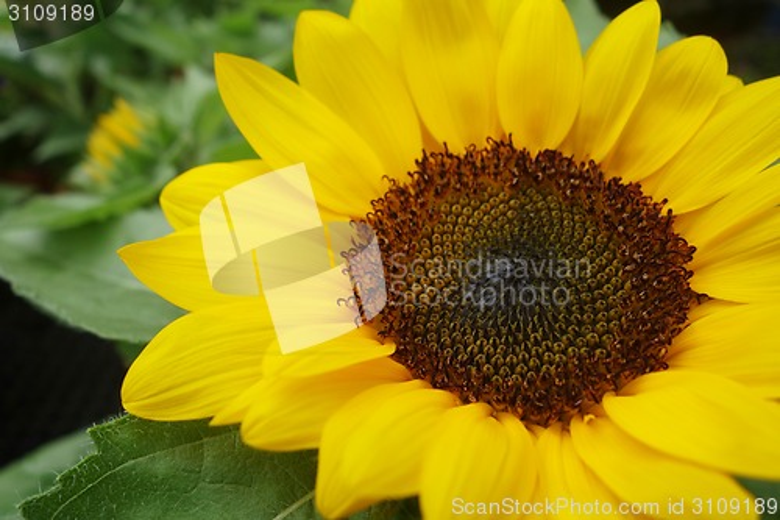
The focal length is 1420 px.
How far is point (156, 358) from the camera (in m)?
0.303
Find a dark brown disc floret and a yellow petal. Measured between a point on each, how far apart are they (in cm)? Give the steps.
Dark brown disc floret: at (529, 280), depth ≈ 33.7 cm
Yellow petal: at (649, 472), depth ≈ 27.9 cm
Offset across the image ≈ 4.1 cm
Depth offset = 33.7 - 27.9 = 5.8 cm
Total distance = sqrt(offset across the image^2 + depth offset^2) = sqrt(4.1^2 + 5.8^2) = 7.1 cm
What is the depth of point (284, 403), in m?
0.287
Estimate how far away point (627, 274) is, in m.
0.339
